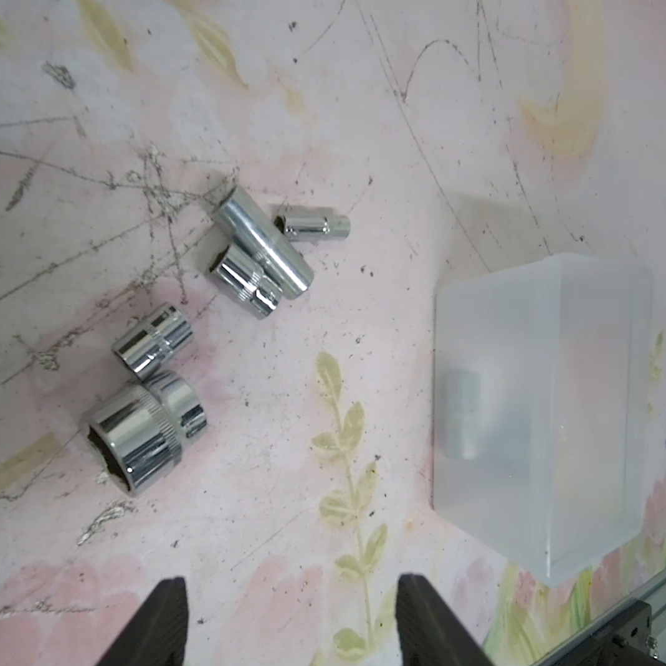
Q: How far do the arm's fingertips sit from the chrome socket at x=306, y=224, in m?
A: 0.142
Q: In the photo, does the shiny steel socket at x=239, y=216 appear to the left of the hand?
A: Yep.
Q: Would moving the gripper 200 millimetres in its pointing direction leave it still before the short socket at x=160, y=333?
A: Nope.
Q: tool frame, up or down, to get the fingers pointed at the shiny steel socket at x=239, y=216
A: up
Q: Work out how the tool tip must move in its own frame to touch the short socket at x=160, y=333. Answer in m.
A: left by 0.046, then up by 0.030, then forward by 0.075
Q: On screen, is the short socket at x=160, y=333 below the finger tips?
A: Nope.
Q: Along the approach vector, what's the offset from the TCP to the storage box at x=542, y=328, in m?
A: 0.116
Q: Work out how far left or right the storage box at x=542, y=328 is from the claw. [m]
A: right by 0.116
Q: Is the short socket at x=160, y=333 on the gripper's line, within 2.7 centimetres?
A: Nope.
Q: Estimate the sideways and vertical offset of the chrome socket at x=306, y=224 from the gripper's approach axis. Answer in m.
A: right by 0.007, then up by 0.056
